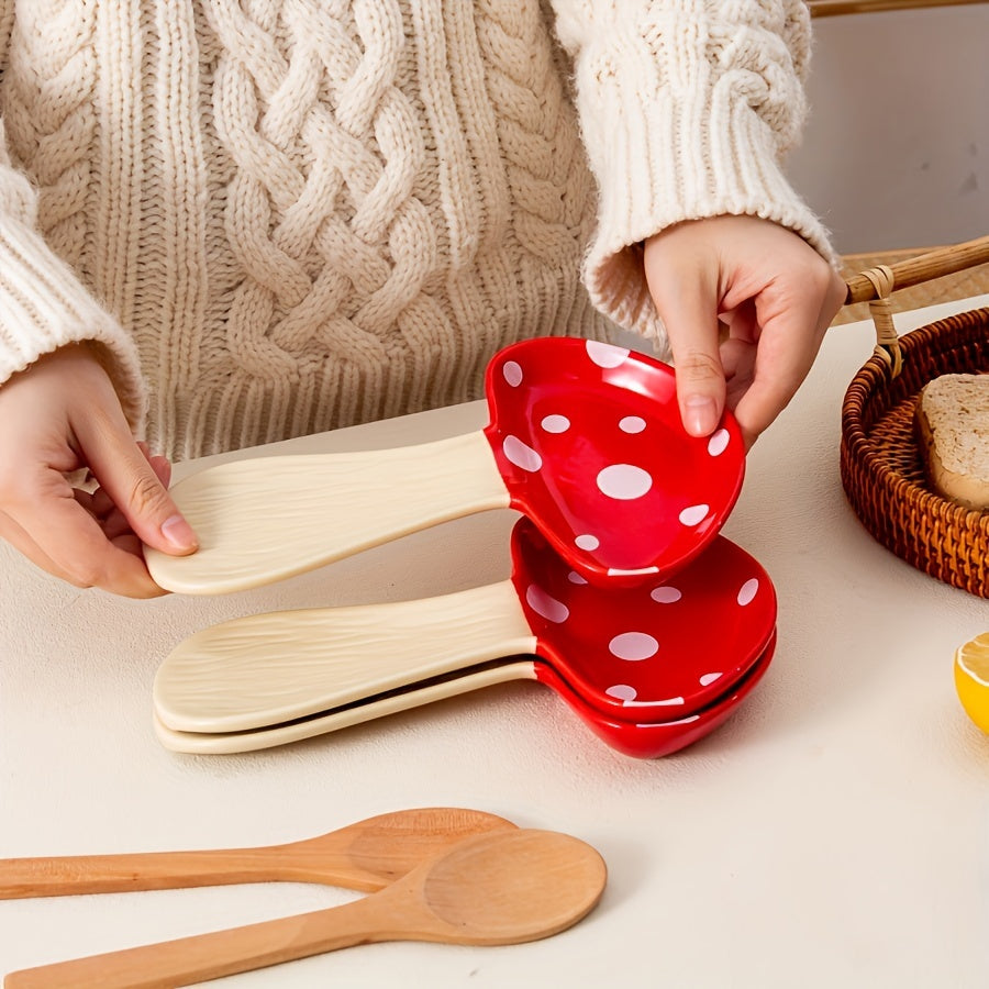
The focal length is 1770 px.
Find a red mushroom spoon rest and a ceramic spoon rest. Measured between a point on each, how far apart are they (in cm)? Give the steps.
Red mushroom spoon rest: at (476, 680), depth ≈ 67.7 cm
Ceramic spoon rest: at (479, 628), depth ≈ 68.2 cm
Gap across the image ≈ 2.0 cm
Depth gap = 68.2 - 67.7 = 0.5 cm
Straight-line distance = sqrt(gap across the image^2 + depth gap^2) = sqrt(2.0^2 + 0.5^2) = 2.1 cm
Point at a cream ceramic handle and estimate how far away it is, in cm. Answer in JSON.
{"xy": [348, 712], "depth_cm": 66.9}
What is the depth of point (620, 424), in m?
0.756
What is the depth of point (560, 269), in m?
0.984
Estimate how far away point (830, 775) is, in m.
0.651
